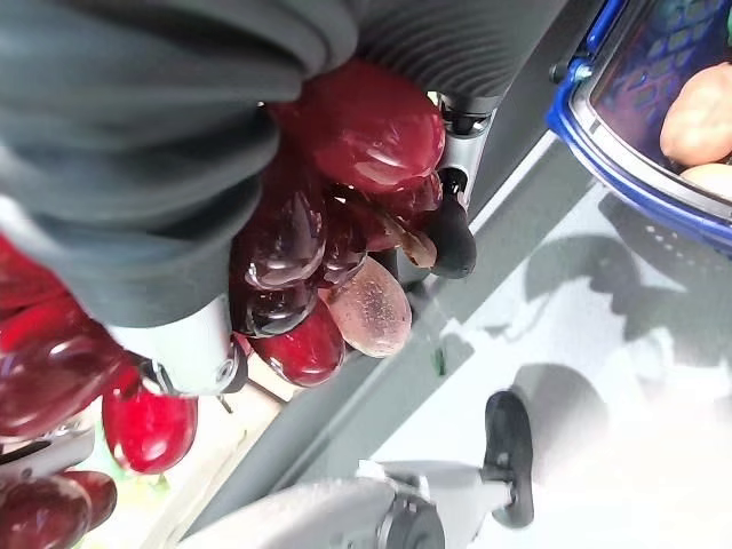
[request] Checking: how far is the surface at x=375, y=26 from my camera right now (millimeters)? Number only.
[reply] 71
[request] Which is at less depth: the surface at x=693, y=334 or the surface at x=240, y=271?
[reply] surface at x=240, y=271
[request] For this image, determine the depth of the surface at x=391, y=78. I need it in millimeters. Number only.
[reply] 78
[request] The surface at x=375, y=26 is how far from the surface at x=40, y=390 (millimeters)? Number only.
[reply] 100
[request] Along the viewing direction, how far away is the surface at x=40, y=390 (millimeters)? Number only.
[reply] 76
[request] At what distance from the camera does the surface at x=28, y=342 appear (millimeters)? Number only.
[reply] 75
